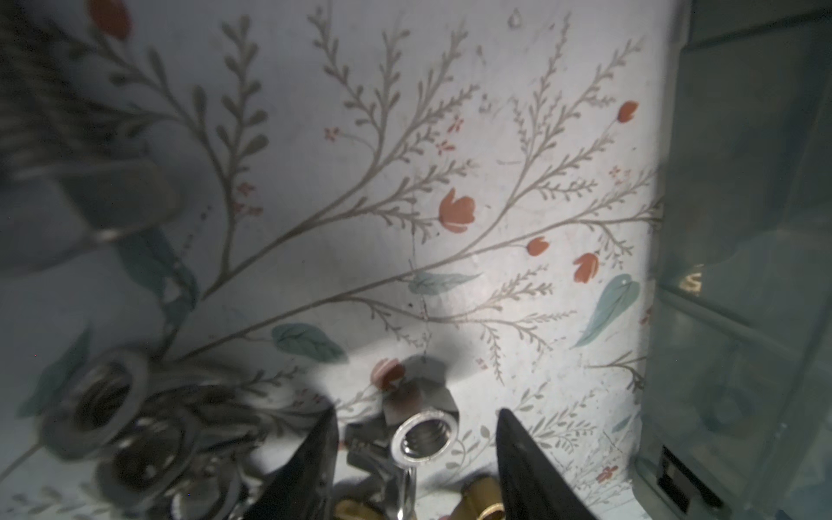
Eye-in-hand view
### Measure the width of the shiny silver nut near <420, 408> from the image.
My estimate is 24 mm.

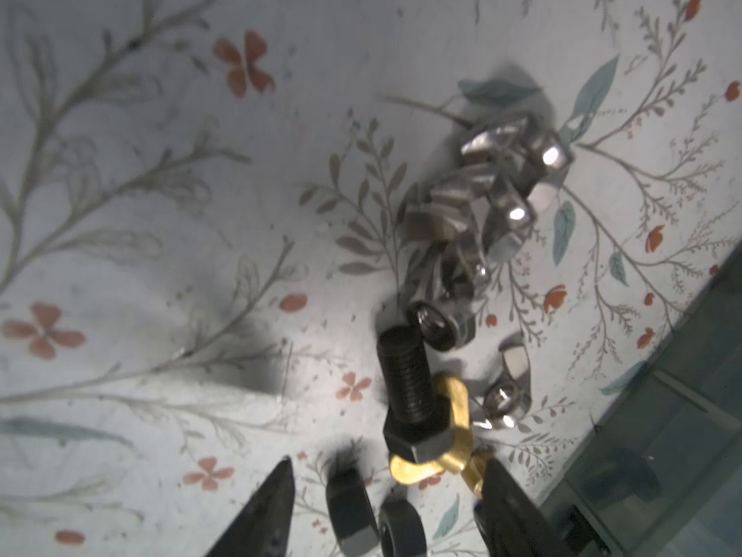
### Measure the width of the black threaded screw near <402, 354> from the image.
My estimate is 15 mm.

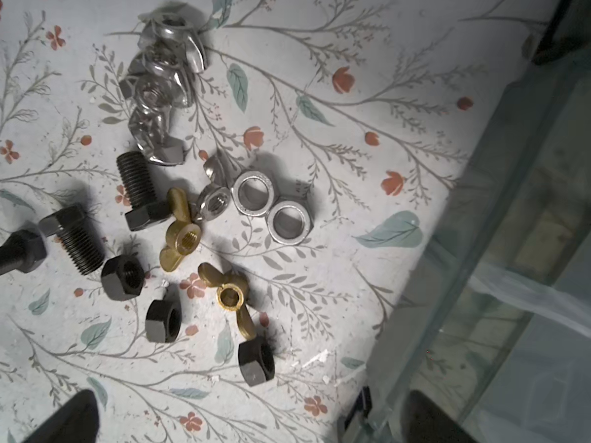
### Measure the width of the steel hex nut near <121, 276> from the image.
My estimate is 25 mm.

